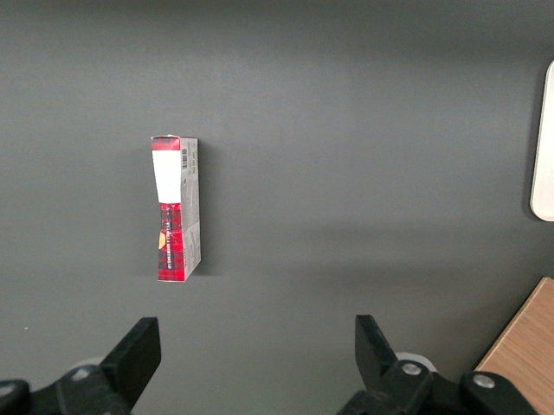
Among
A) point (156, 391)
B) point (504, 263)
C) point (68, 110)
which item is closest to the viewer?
point (68, 110)

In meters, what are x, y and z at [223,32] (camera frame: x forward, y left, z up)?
(0.497, 0.083, 0.267)

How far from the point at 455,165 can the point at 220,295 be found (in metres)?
0.44

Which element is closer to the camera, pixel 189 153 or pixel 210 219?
pixel 189 153

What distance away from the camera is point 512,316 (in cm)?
58.3

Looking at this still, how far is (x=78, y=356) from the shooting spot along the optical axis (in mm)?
611

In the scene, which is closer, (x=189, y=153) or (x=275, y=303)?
(x=189, y=153)

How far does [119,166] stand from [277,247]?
286mm

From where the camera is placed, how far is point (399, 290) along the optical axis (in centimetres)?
57.8

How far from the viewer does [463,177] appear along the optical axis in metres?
0.54

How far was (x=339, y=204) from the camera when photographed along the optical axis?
547mm

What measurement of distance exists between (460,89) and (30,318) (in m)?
0.81

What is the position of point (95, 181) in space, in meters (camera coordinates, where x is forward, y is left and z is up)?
(0.538, 0.296, 0.048)

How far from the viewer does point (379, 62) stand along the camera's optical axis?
503mm

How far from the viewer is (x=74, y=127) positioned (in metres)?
0.52

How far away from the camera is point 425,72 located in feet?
1.66

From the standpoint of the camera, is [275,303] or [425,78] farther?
[275,303]

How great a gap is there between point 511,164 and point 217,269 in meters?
0.51

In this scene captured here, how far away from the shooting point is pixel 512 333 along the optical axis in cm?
54.9

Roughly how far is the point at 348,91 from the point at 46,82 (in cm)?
46.1

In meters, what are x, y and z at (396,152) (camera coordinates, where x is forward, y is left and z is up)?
(0.529, -0.186, 0.094)

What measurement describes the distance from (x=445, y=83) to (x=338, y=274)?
0.34m

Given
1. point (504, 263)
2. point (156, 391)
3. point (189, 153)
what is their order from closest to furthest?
point (189, 153)
point (504, 263)
point (156, 391)
